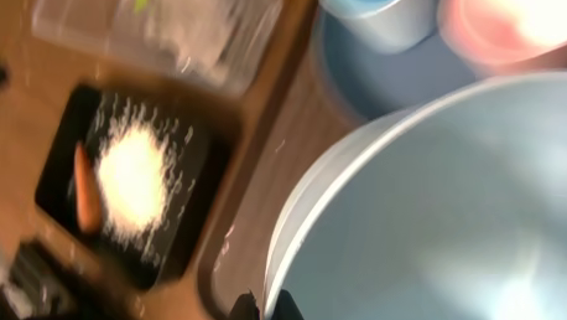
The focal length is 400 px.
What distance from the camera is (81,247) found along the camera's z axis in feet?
1.566

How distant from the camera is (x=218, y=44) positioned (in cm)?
36.4

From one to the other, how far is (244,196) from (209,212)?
4.6cm

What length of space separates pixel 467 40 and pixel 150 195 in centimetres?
36.1

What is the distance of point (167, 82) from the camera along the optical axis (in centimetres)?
49.3

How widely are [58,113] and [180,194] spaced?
0.306 metres

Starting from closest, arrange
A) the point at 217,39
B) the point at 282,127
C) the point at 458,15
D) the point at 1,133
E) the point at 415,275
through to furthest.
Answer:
1. the point at 415,275
2. the point at 458,15
3. the point at 217,39
4. the point at 282,127
5. the point at 1,133

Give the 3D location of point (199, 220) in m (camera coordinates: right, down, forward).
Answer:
(-0.087, 0.062, 0.409)

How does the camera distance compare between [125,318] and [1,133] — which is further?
[1,133]

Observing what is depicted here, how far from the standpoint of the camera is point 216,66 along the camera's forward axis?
1.223 feet

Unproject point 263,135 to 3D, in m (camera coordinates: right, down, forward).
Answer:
(-0.021, -0.024, 0.403)

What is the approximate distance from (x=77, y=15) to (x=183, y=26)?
0.219 metres

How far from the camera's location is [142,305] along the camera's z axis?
437 mm

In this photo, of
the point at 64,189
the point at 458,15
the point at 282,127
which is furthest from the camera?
the point at 64,189

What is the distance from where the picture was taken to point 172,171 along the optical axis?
0.455m

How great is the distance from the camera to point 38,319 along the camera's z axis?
1.307ft

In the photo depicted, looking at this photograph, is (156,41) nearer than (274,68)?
No

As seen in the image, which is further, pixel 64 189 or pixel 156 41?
pixel 64 189

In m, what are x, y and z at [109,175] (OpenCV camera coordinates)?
(-0.227, 0.020, 0.508)

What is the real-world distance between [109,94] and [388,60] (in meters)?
0.378

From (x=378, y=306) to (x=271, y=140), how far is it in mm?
278

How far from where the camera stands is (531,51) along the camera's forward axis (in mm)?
224

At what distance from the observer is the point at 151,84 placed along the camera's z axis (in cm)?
50.8
